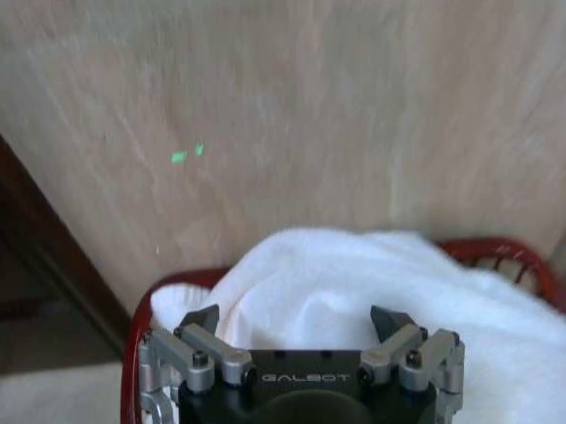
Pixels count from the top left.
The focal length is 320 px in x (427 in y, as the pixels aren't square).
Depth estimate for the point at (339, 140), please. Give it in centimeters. 24.5 cm
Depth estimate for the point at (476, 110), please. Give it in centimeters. 23.0 cm
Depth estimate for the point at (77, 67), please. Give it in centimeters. 21.4 cm
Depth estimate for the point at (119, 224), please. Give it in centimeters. 29.7 cm
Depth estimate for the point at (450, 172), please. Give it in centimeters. 26.1 cm
